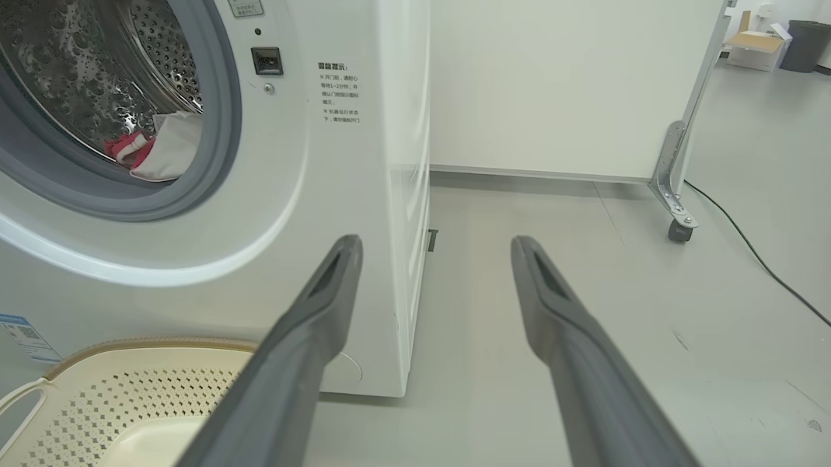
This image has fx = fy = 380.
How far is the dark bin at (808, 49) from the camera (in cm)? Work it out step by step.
True size ≈ 27.7 cm
Opposite edges: (804, 71), (814, 21)
Size in pixels = √((814 − 804)² + (71 − 21)²) = 51 px
Depth = focal length × true size / size in pixels = 380 × 27.7 / 51 = 206.4 cm
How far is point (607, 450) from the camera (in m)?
0.06
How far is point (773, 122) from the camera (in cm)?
155.4
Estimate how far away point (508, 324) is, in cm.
67.7
